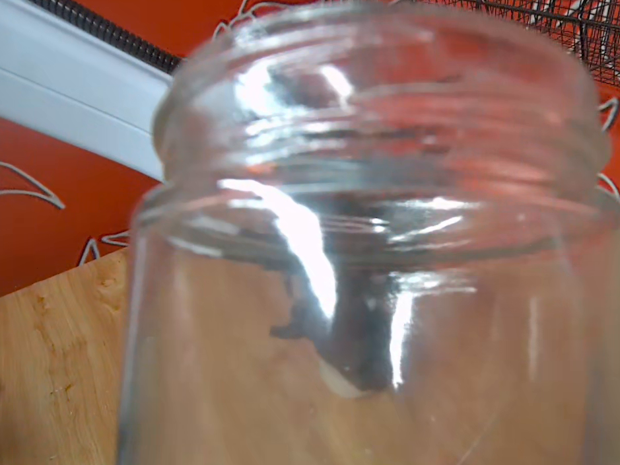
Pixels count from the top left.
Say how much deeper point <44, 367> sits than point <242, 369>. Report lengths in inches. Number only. 17.6
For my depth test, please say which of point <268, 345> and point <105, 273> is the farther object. point <105, 273>
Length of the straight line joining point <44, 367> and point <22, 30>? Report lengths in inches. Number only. 16.6
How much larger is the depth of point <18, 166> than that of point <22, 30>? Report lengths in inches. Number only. 16.2
